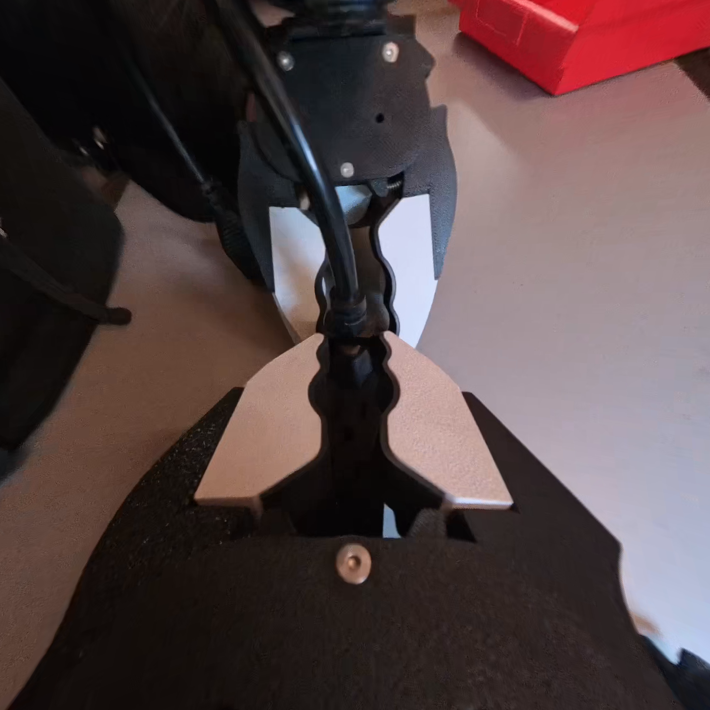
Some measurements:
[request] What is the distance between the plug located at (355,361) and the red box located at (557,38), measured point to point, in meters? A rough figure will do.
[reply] 0.37 m
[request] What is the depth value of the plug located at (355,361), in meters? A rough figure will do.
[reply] 0.13 m
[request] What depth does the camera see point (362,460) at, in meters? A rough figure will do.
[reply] 0.14 m
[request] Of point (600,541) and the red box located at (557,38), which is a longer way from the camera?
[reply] The red box located at (557,38)
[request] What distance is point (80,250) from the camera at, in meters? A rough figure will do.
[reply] 0.21 m
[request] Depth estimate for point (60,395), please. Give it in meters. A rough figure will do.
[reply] 0.19 m
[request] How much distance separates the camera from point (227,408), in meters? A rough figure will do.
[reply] 0.09 m
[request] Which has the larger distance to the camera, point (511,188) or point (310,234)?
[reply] Point (511,188)
